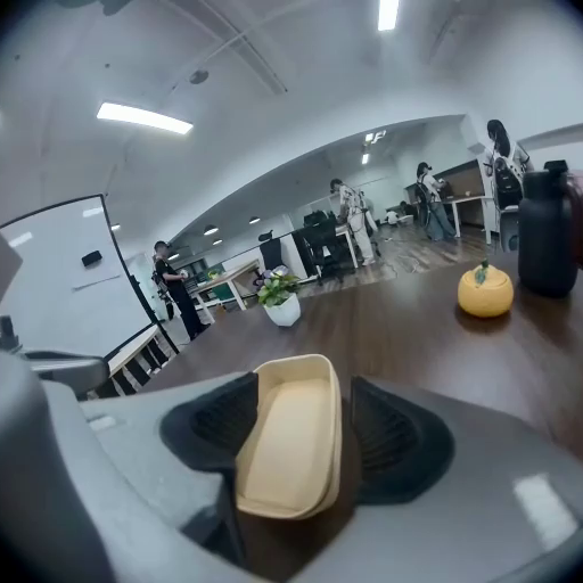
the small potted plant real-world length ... 14.2 cm
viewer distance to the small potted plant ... 40.9 cm
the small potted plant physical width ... 9.4 cm
